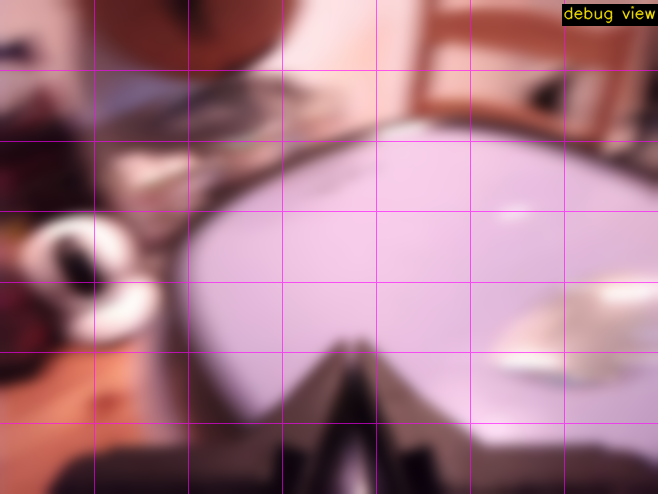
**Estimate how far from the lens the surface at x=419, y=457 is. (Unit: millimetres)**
About 62 mm.

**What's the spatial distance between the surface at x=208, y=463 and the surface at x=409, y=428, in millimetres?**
About 40 mm.

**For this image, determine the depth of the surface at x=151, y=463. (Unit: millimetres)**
About 56 mm.

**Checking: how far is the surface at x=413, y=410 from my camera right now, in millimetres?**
About 90 mm.

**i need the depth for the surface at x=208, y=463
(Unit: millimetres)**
About 56 mm.

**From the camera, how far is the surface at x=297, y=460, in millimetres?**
About 68 mm.

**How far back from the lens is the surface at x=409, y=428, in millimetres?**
About 83 mm.

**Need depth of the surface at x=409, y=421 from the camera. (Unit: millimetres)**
About 86 mm.

